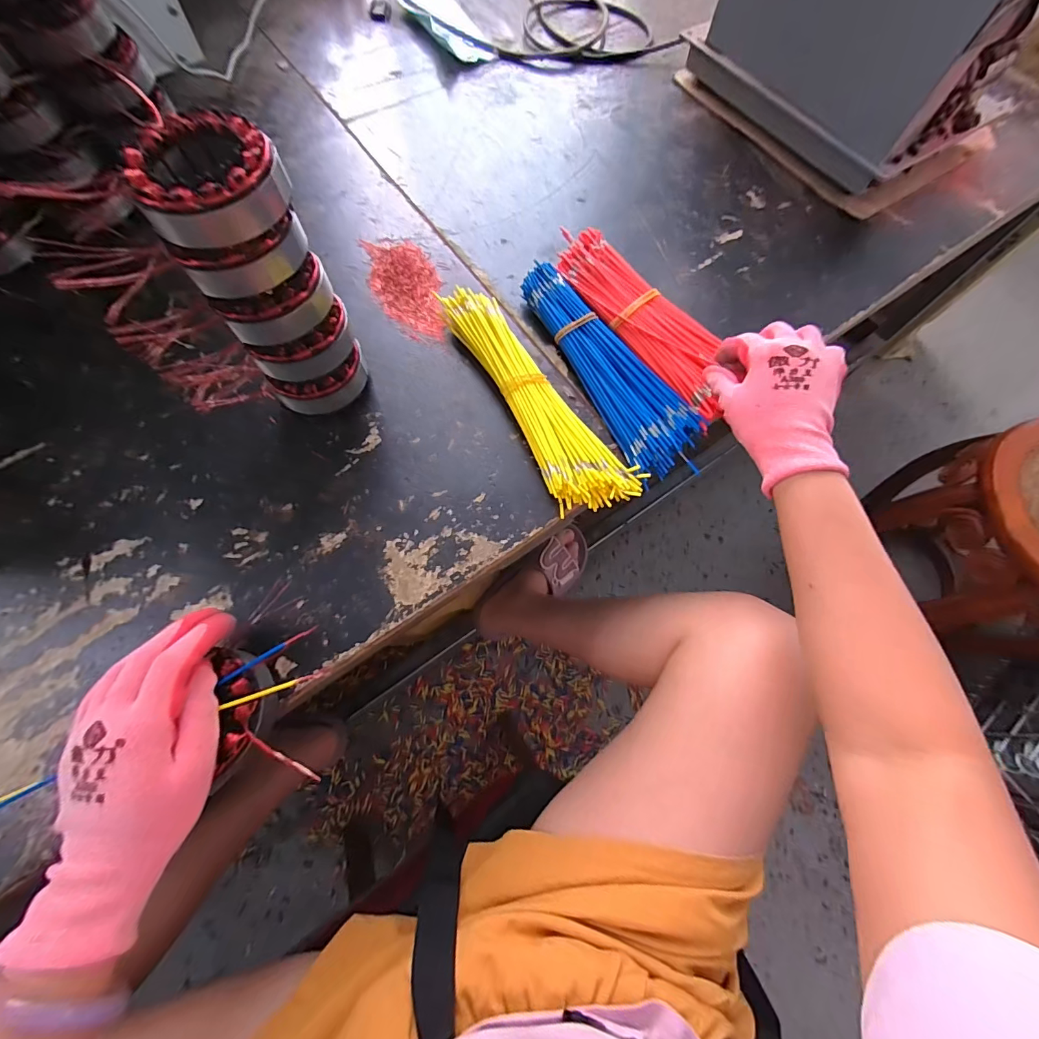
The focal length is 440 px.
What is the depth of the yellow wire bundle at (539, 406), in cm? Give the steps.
Edges: (438, 296), (618, 501)
True size ≈ 25.9 cm
Size in pixels = √((618 - 438)² + (501 - 296)²) = 273 px
Depth = focal length × true size / size in pixels = 440 × 25.9 / 273 = 41.7 cm
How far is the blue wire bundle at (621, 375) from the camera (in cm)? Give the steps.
Edges: (521, 292), (696, 470)
True size ≈ 24.6 cm
Size in pixels = √((696 - 521)² + (470 - 292)²) = 250 px
Depth = focal length × true size / size in pixels = 440 × 24.6 / 250 = 43.3 cm
